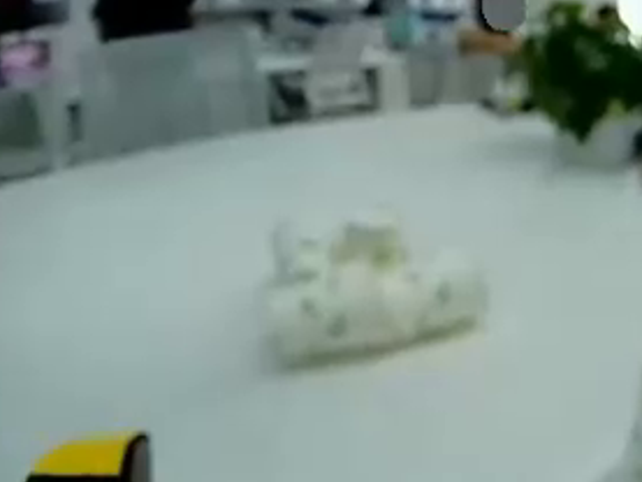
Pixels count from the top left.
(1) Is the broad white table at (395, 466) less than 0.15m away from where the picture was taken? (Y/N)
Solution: N.
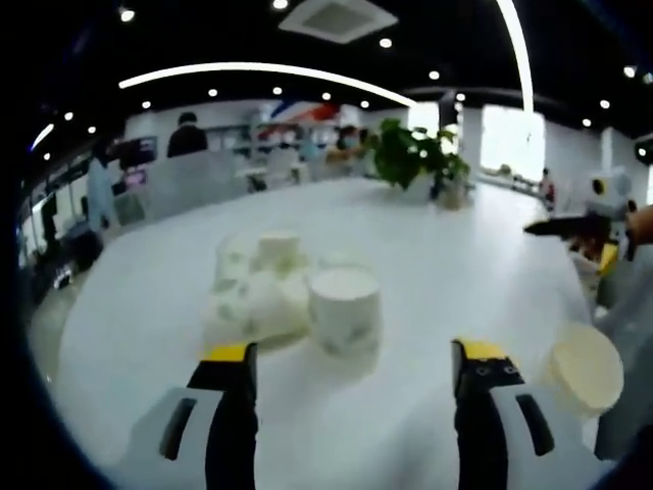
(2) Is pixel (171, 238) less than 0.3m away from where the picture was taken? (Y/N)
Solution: N.
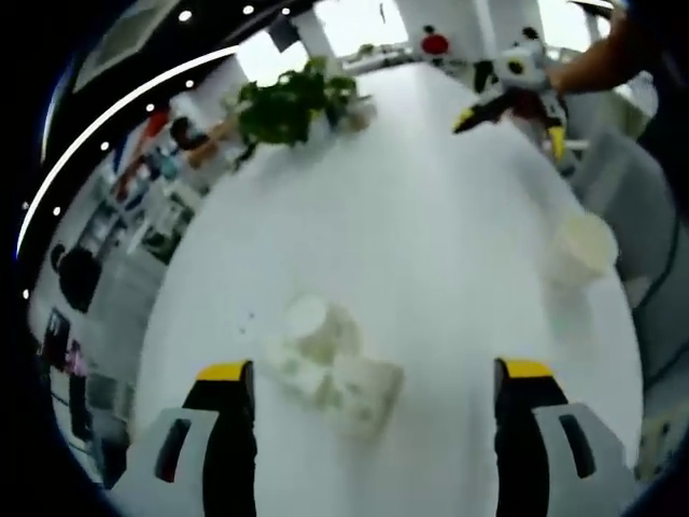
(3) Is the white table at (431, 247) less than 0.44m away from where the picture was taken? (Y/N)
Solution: Y.
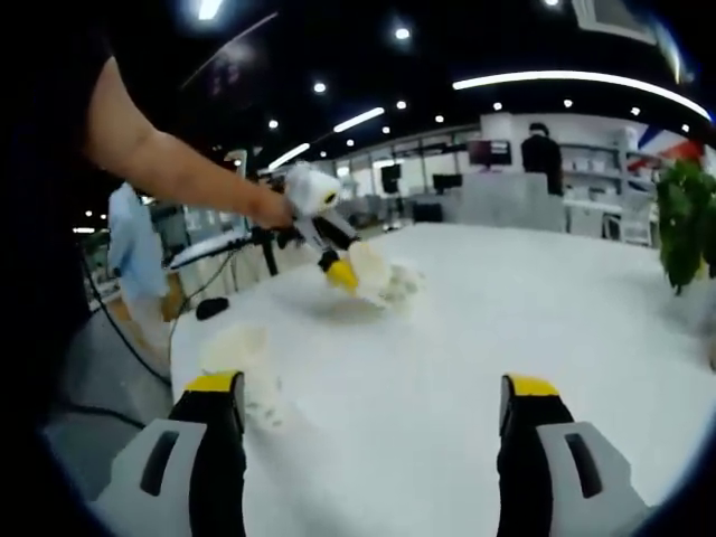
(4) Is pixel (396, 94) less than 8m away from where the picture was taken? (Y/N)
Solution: Y.
